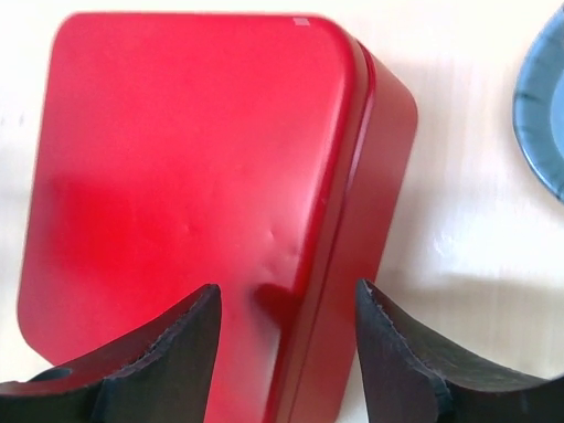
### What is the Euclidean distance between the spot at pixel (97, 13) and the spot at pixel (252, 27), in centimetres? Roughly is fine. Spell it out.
Ten centimetres

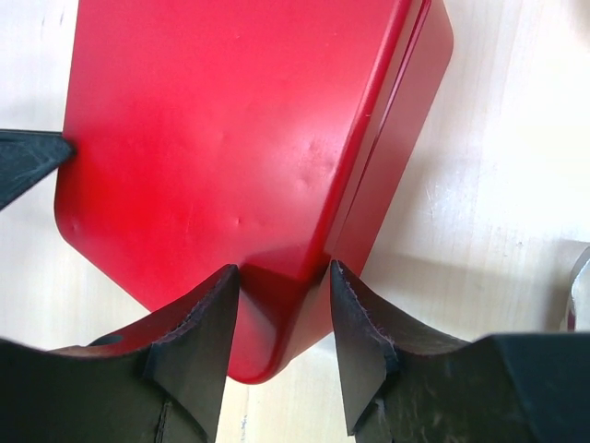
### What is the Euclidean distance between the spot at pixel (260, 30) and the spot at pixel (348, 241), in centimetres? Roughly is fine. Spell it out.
Nine centimetres

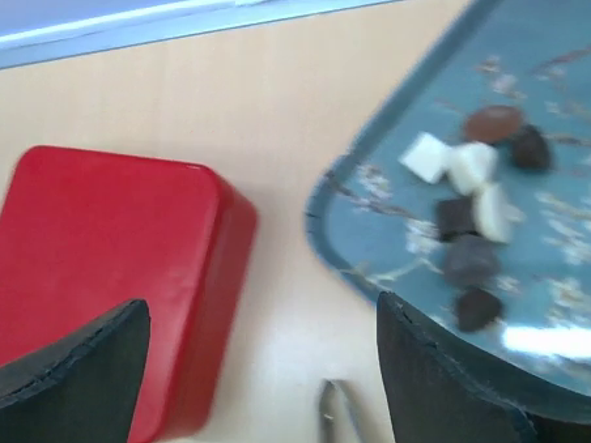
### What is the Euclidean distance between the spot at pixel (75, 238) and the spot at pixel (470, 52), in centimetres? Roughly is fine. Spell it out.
Thirty-one centimetres

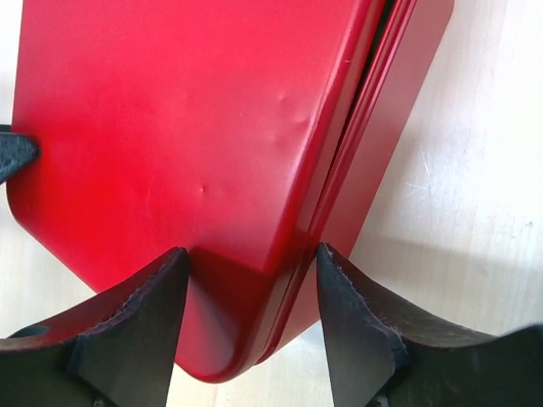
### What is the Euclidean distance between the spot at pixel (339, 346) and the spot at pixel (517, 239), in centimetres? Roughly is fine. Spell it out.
Ten centimetres

